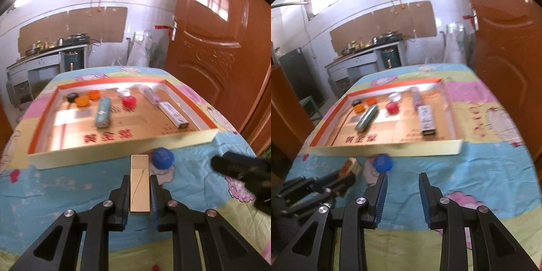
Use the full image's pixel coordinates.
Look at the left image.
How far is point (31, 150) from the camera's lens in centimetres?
12.7

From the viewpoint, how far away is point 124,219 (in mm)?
68

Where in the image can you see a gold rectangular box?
[139, 183]

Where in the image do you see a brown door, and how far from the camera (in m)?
(221, 52), 0.446 m

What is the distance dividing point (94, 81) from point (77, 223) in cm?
31.1

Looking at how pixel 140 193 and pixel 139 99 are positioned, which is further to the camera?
pixel 139 99

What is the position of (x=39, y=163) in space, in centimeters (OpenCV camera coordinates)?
(-12.5, 3.3, 12.9)

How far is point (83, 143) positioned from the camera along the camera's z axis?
17.9 centimetres

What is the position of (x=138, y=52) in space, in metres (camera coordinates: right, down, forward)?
(0.029, -0.946, 1.233)

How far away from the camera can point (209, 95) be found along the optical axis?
61.5 cm

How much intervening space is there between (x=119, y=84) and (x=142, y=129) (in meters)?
0.174

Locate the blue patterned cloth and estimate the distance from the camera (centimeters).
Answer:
(68, 187), 12.9 centimeters

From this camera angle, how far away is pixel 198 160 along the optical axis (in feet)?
0.579

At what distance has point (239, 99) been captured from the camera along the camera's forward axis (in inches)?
17.10

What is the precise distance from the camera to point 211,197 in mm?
133

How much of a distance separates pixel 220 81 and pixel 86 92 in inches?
24.66

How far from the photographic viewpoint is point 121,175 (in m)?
0.150

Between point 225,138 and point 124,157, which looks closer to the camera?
point 124,157

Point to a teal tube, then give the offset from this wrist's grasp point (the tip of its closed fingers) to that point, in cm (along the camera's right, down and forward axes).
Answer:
(102, 112), offset (-6.2, -8.5, 8.8)

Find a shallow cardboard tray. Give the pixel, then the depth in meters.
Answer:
[119,146], 0.150 meters

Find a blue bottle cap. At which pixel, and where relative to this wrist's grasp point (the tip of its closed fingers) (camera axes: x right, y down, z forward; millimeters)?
(162, 157), offset (29, -17, 32)

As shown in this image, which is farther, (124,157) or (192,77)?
(192,77)

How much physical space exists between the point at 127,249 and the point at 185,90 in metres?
0.447
